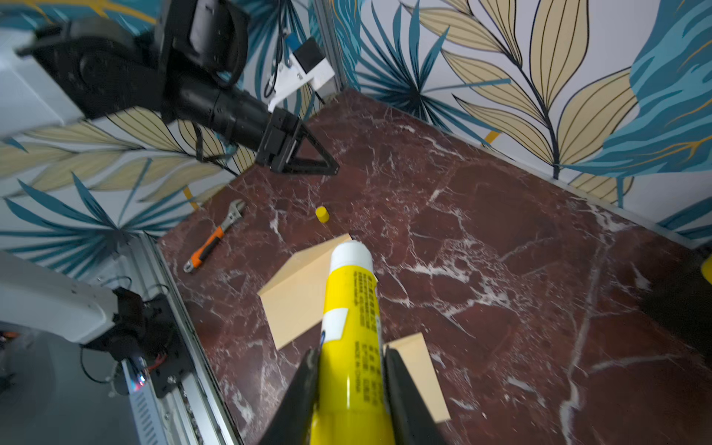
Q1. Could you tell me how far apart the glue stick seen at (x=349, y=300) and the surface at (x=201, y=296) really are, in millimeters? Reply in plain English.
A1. Measured point to point, the glue stick seen at (x=349, y=300) and the surface at (x=201, y=296) are 568 mm apart.

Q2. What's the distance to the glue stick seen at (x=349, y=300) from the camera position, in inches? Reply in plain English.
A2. From the viewpoint of this photo, the glue stick seen at (x=349, y=300) is 3.9 in away.

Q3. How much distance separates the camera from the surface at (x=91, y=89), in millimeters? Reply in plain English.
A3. The distance between the lens and the surface at (x=91, y=89) is 215 mm.

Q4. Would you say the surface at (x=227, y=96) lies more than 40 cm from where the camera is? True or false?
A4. false

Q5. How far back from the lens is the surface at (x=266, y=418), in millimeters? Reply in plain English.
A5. From the viewpoint of this photo, the surface at (x=266, y=418) is 409 mm away.

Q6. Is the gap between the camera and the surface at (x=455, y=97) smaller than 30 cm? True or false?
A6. false

